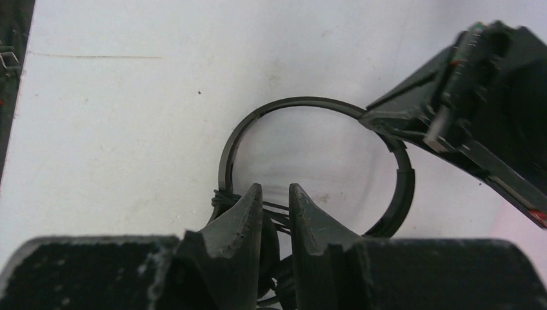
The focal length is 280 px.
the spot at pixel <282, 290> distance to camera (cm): 20
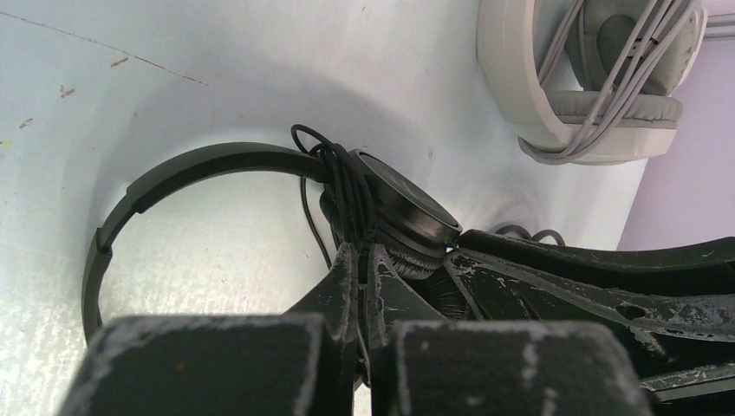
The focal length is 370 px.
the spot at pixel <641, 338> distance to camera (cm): 14
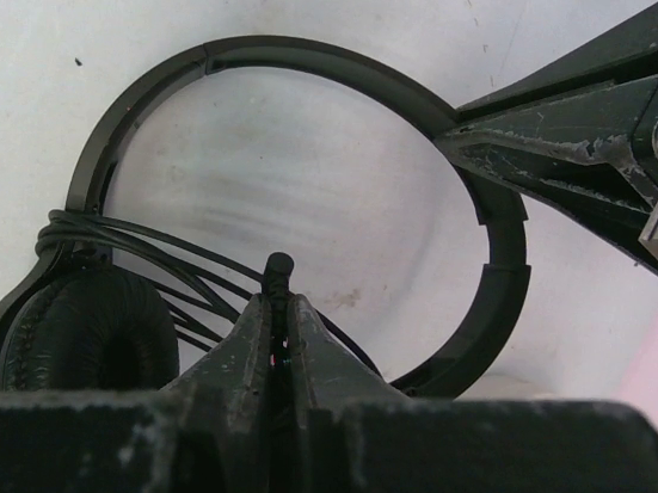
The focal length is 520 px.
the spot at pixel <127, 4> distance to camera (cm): 16
